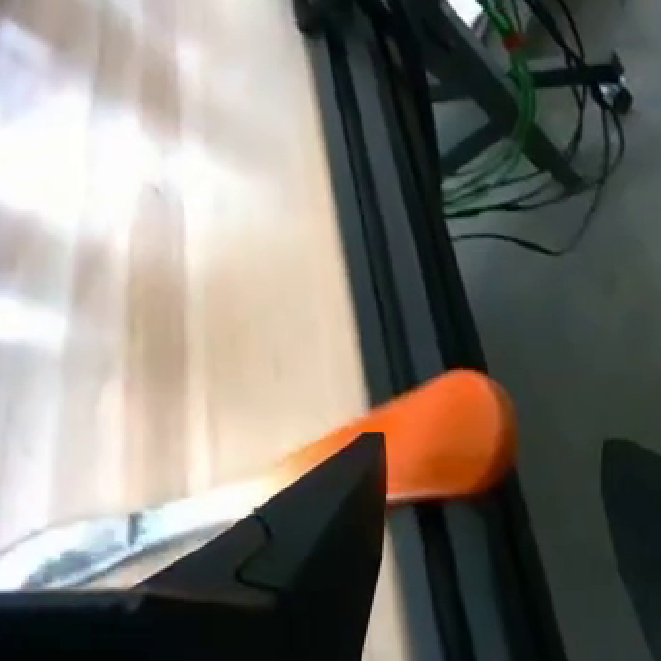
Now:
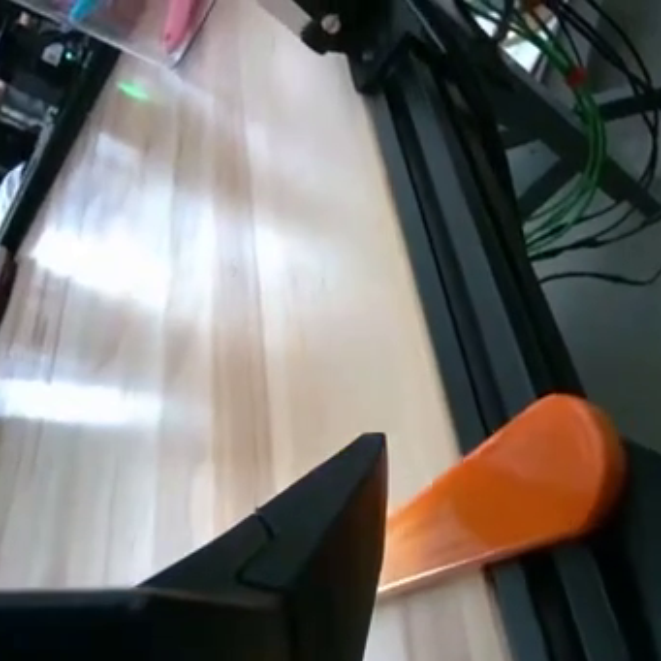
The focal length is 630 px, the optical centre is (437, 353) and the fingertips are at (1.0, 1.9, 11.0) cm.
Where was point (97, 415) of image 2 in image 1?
out of view
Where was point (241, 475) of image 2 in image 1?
[153, 398]
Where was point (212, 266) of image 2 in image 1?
[131, 186]
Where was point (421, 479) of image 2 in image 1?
[331, 420]
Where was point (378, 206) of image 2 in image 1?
[310, 150]
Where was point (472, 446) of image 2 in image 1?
[381, 400]
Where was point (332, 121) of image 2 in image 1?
[269, 51]
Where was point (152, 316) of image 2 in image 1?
[60, 229]
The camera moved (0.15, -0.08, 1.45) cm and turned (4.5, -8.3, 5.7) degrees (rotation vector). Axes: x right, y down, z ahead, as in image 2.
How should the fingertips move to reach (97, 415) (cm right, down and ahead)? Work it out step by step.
Same point in image 1: out of view, so can't triangulate
Estimated depth ≈ 30.5 cm
Right of the camera ≈ -16.6 cm
Down from the camera ≈ 3.1 cm
Offset = (right, down, depth) - fingertips = (-16.6, 3.1, 30.5) - (1.0, 1.9, 11.0) = (-17.6, 1.2, 19.5) cm
Would closing now pinch that exact spot? no
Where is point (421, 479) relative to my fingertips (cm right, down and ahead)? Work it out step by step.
Same point in image 1: (331, 420)
Lens distortion: small, but there's too little parallax to triangulate reliably
Estimated depth ≈ 13.0 cm
Right of the camera = (x - centre x) · depth / focal length = (421 - 437) · 13.0 / 630 = -0.3 cm
Down from the camera = (y - centre y) · depth / focal length = (479 - 353) · 13.0 / 630 = 2.6 cm
Offset = (right, down, depth) - fingertips = (-0.3, 2.6, 13.0) - (1.0, 1.9, 11.0) = (-1.3, 0.7, 2.0) cm
Would closing now pinch that exact spot? no
